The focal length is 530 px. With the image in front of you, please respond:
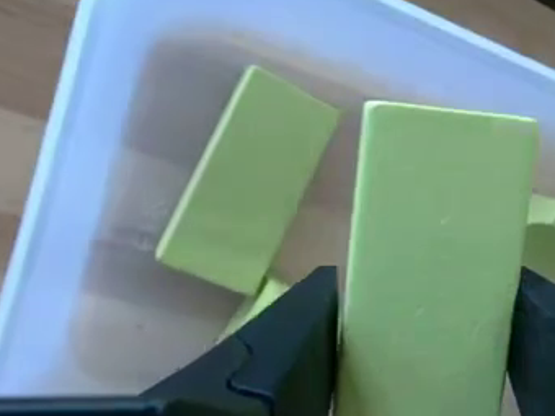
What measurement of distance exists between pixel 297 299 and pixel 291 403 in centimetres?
2.3

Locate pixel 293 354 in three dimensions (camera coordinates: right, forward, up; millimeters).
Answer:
(2, 70, -19)

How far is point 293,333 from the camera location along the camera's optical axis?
0.076 metres

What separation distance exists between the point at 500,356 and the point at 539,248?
0.103 metres

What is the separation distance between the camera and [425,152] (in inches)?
3.38

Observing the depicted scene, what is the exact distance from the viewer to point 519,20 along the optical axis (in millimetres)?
182

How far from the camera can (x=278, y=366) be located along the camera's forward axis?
0.067 meters

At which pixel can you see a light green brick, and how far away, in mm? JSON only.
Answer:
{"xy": [436, 276], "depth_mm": 87}

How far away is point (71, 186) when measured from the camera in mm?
163

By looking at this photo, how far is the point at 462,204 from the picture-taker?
0.281ft

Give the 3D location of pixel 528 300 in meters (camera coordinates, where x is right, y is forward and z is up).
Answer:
(0.041, 0.082, -0.015)

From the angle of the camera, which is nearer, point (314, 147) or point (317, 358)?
point (317, 358)

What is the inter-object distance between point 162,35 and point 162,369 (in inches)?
4.07

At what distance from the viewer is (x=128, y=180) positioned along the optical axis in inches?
6.61

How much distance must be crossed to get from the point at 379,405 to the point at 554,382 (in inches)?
1.19

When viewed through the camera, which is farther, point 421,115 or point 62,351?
point 62,351

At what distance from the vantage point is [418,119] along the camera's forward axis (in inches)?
3.37

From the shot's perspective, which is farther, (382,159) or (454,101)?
(454,101)
